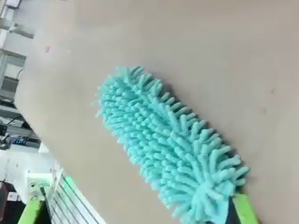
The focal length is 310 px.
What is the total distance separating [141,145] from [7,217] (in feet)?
7.267

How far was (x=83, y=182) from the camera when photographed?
0.590m

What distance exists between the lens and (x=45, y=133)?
0.786 m

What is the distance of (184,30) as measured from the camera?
0.458 meters

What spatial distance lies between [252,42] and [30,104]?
0.760m

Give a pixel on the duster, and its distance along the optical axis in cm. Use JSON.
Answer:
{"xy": [169, 144], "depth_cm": 38.4}

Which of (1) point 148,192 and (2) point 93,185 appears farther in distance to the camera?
(2) point 93,185

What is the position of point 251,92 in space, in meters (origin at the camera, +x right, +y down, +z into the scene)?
(0.118, -0.023, 0.348)

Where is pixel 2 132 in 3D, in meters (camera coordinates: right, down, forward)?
(-1.250, 0.164, 2.437)

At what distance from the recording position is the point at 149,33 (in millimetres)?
525

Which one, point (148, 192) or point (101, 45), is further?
point (101, 45)

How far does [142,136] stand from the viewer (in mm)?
418

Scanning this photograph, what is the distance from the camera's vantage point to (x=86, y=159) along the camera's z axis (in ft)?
1.961

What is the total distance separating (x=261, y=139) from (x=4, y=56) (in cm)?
226.5

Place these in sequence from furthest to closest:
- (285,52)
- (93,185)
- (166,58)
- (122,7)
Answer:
(122,7) → (93,185) → (166,58) → (285,52)

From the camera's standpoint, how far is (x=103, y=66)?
2.042 ft

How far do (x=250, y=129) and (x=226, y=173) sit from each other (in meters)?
0.057

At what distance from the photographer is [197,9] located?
447 millimetres
